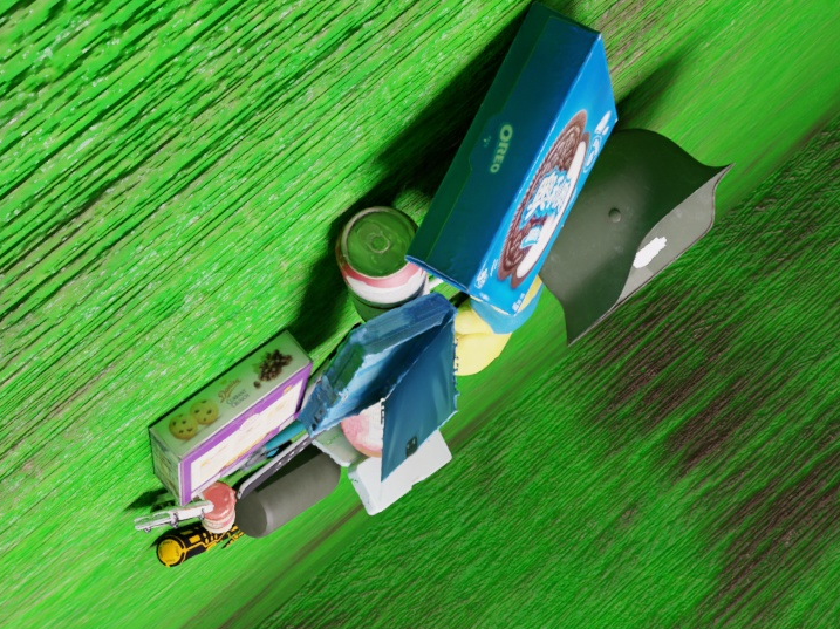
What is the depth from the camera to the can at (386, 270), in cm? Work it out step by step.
Edge pixels: (361, 210), (401, 305)
Physical span across the line of sight: about 8.3 cm
Span in pixels = sqrt((401 - 361)^2 + (305 - 210)^2) = 103 px
Focal length: about 1080 px
Depth = focal length * physical span / span in pixels = 1080 * 8.3 / 103 = 87.0 cm
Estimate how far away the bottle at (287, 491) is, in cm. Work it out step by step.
Edge pixels: (240, 530), (333, 460)
Physical span across the line of sight: about 14.7 cm
Span in pixels = sqrt((333 - 240)^2 + (530 - 460)^2) = 116 px
Depth = focal length * physical span / span in pixels = 1080 * 14.7 / 116 = 136.9 cm
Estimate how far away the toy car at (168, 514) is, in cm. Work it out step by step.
Edge pixels: (133, 525), (213, 506)
Physical span across the line of sight: about 8.0 cm
Span in pixels = sqrt((213 - 133)^2 + (525 - 506)^2) = 82 px
Depth = focal length * physical span / span in pixels = 1080 * 8.0 / 82 = 105.4 cm
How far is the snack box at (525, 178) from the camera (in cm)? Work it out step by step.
Edge pixels: (590, 30), (460, 291)
Physical span across the line of sight: about 22.5 cm
Span in pixels = sqrt((590 - 460)^2 + (291 - 30)^2) = 292 px
Depth = focal length * physical span / span in pixels = 1080 * 22.5 / 292 = 83.2 cm
